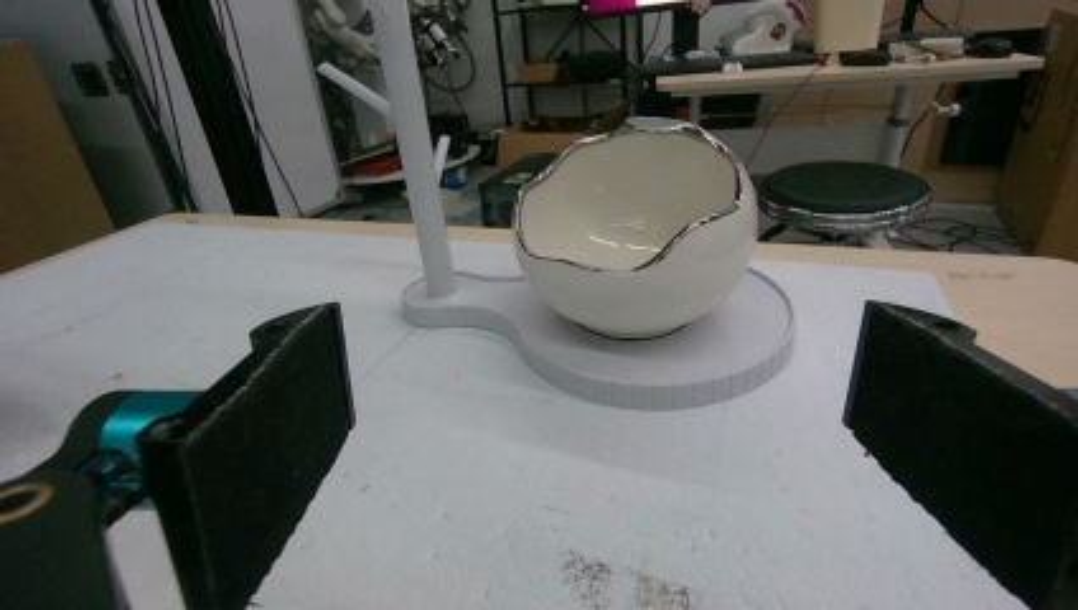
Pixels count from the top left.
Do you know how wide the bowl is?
0.13 m

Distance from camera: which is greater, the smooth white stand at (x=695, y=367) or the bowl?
The bowl

